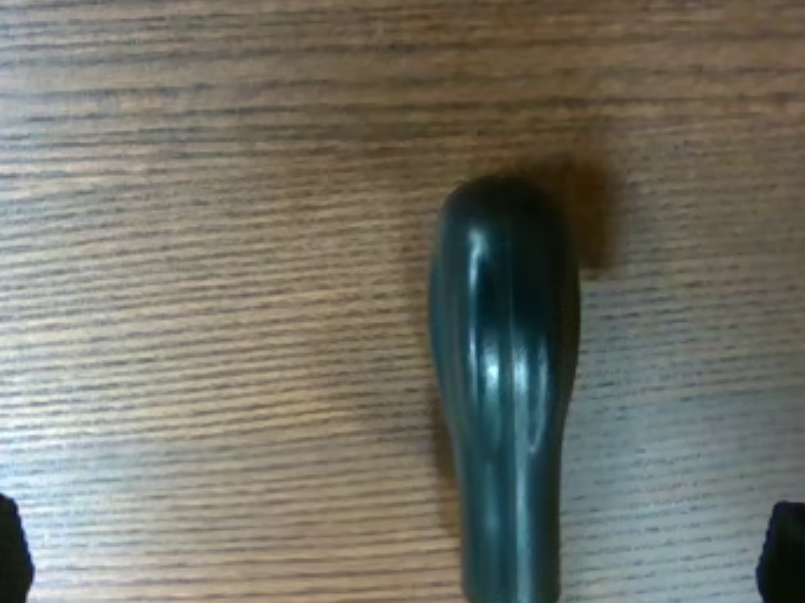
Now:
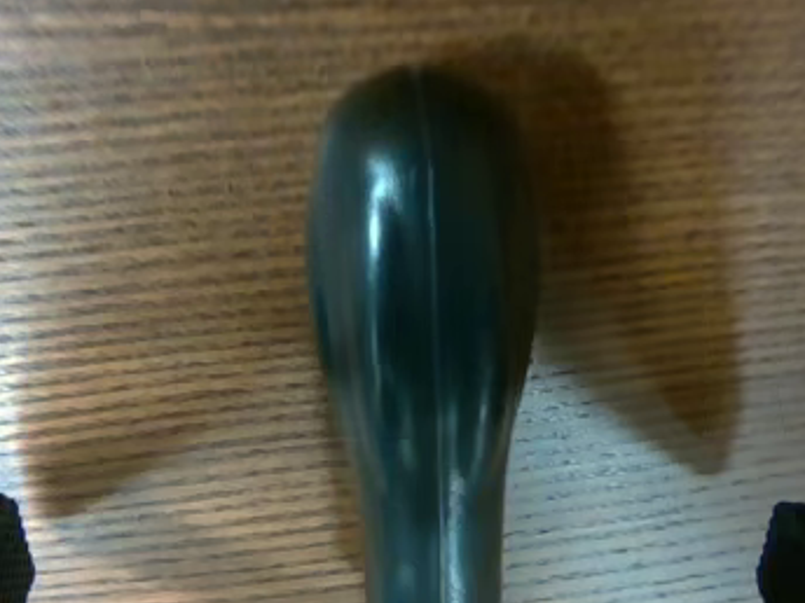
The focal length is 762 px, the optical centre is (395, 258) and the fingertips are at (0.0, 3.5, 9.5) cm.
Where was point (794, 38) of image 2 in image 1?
[756, 150]
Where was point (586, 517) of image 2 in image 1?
[625, 500]
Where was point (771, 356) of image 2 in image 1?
[759, 375]
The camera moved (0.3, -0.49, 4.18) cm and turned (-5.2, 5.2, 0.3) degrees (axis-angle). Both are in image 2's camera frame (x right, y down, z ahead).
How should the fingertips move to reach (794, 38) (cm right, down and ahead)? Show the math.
Match in image 1: (756, 150)
Lens distortion: small
Without the rotation = (756, 150) rotated by (5.2, -5.2, -0.3) degrees = (679, 82)
Shift in x = 679 - 794 = -115 px
Pixels from centre = 679 - 395 = 284 px
Depth = (focal length · move right - pixels from centre · move ahead) / shift = (762 · 0.3 - 284 · 4.18) / (-115) = (228.6 - 1187.12) / (-115) = -958.52 / (-115) = 8.3 cm
Right of the camera = (x - centre x) · depth / focal length = (794 - 395) · 8.3 / 762 = 4.3 cm
Down from the camera = (y - centre y) · depth / focal length = (38 - 258) · 8.3 / 762 = -2.4 cm
Offset = (right, down, depth) - fingertips = (4.3, -2.4, 8.3) - (0.0, 3.5, 9.5) = (4.3, -5.9, -1.2) cm
Is that point where the fingertips would close? no
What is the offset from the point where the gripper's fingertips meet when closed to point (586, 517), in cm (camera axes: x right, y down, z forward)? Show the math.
Match in image 1: (625, 500)
Lens distortion: small
Without the rotation = (625, 500) rotated by (5.2, -5.2, -0.3) degrees = (548, 420)
Shift in y = 420 - 517 = -97 px
Pixels from centre = 420 - 258 = 162 px
Depth = (focal length · move down - pixels from centre · move ahead) / shift = (762 · (-0.49) - 162 · 4.18) / (-97) = (-373.38 - 677.16) / (-97) = -1050.54 / (-97) = 10.8 cm
Right of the camera = (x - centre x) · depth / focal length = (586 - 395) · 10.8 / 762 = 2.7 cm
Down from the camera = (y - centre y) · depth / focal length = (517 - 258) · 10.8 / 762 = 3.7 cm
Offset = (right, down, depth) - fingertips = (2.7, 3.7, 10.8) - (0.0, 3.5, 9.5) = (2.7, 0.2, 1.3) cm
Is that point where the fingertips would close? maybe
